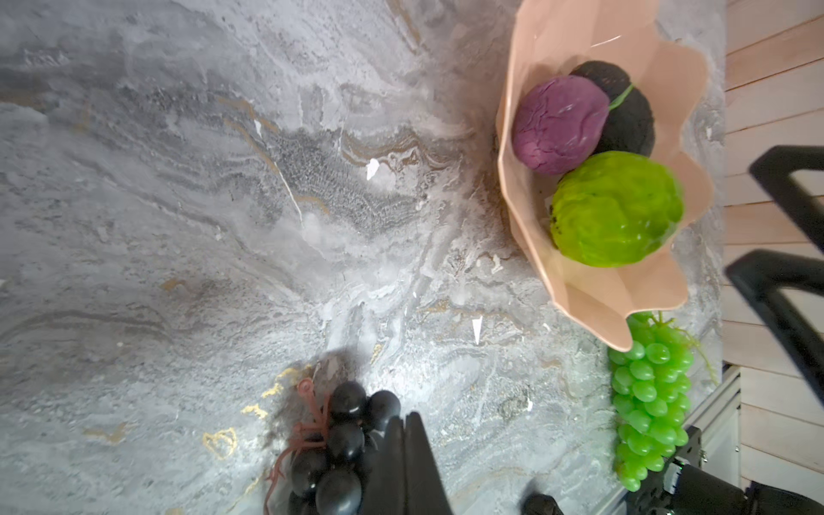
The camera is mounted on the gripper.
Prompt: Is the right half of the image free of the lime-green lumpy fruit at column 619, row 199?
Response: no

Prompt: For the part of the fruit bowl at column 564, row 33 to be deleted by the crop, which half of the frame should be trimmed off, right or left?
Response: right

